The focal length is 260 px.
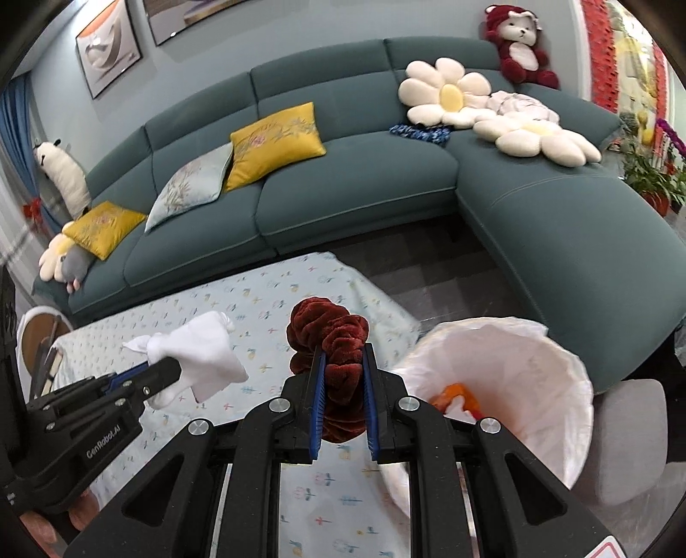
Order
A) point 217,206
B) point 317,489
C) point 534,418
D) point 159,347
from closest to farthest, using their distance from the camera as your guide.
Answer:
point 159,347 → point 317,489 → point 534,418 → point 217,206

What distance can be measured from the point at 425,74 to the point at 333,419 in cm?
141.3

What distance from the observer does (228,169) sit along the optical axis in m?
1.014

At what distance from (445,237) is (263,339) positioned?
94.7 centimetres

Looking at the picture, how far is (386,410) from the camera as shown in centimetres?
7.7

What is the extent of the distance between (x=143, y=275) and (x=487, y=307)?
132.3 centimetres

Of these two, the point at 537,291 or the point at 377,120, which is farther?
the point at 377,120

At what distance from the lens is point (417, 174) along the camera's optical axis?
2.550ft

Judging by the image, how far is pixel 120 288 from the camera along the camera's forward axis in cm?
88.7

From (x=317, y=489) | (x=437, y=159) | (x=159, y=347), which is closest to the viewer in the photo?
(x=159, y=347)

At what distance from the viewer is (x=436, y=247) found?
1.062 m

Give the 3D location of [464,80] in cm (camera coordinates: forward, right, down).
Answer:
(92.2, 60.1, -104.2)

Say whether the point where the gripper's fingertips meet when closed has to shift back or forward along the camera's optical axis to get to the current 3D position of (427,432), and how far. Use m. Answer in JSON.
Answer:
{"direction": "back", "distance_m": 0.064}

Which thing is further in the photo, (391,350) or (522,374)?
(391,350)

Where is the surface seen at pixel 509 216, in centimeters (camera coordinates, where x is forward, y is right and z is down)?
(54.4, 40.2, -17.6)

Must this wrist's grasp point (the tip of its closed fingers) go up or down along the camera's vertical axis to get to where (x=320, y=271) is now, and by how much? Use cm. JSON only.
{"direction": "up", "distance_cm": 6.6}

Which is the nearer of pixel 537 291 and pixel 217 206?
pixel 537 291

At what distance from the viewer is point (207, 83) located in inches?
39.49

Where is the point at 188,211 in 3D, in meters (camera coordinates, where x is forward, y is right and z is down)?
(0.910, -0.629, -0.313)

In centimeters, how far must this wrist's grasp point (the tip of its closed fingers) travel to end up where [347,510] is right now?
20.7

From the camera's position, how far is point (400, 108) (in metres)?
1.046

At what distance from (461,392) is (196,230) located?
3.082 feet

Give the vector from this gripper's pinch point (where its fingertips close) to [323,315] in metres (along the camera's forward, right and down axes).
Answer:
(0.003, -0.012, -0.023)

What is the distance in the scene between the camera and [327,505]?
8.34 inches

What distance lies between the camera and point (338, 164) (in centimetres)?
83.6

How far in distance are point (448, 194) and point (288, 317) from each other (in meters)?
0.691

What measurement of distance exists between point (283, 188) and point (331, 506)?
865 mm
